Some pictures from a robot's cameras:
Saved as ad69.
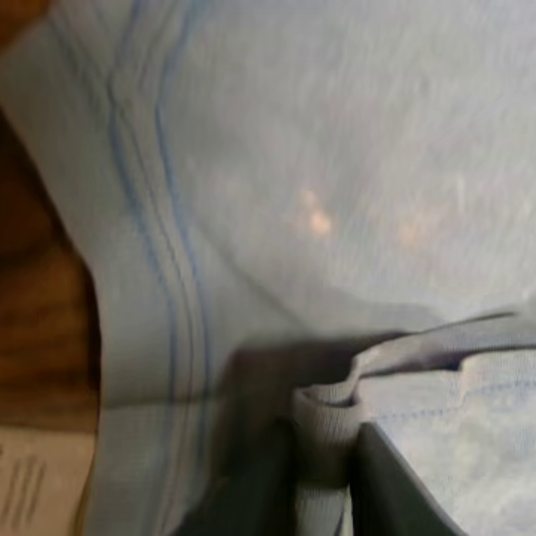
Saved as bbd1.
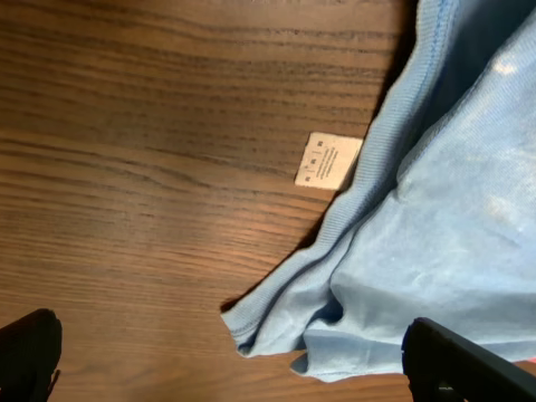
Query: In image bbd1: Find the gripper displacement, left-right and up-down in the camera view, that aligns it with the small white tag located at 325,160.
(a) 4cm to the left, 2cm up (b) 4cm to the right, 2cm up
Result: b
